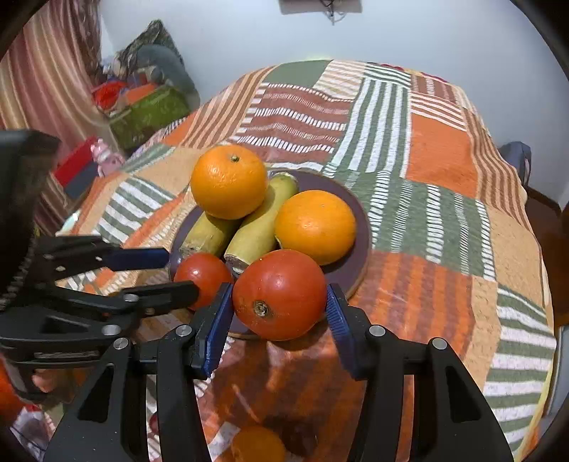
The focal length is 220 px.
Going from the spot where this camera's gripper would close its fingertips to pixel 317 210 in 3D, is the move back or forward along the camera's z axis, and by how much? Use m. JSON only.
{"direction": "forward", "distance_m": 0.030}

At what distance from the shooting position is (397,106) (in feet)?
0.998

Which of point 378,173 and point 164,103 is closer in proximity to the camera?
point 378,173

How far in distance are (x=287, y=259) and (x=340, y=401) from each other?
0.331 ft

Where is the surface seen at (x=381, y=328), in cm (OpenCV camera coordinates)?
(4.1, 3.7, 7.5)

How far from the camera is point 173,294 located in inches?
4.77

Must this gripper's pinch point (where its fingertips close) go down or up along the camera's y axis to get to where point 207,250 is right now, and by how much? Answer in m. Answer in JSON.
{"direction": "up", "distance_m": 0.024}

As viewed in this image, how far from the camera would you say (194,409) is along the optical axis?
0.045 m

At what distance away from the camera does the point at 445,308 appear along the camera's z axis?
12.6 centimetres

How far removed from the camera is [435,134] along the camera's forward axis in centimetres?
25.6

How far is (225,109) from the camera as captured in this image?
0.396m

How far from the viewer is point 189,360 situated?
0.065 m

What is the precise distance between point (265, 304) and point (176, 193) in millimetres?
271

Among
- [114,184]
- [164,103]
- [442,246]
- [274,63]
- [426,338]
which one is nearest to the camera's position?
[426,338]

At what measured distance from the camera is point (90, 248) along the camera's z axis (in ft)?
0.396

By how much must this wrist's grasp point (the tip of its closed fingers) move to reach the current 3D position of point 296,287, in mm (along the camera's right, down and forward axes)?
(7, -12, -29)

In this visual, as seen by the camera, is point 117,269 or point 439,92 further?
point 439,92

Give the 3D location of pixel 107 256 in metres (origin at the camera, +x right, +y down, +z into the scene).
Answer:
(-0.128, 0.015, 0.128)

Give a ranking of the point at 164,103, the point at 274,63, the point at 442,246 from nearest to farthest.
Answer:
1. the point at 442,246
2. the point at 274,63
3. the point at 164,103

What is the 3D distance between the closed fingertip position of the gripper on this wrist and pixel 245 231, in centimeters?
7.1

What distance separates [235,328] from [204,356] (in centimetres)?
8.5

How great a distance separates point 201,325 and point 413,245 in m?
0.178

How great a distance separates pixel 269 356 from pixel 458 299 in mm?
157

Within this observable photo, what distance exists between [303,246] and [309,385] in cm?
9.8

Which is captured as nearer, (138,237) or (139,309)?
(139,309)

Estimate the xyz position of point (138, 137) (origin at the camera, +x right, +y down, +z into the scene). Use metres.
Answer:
(-0.928, -0.649, 1.141)

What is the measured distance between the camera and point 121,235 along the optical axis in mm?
256
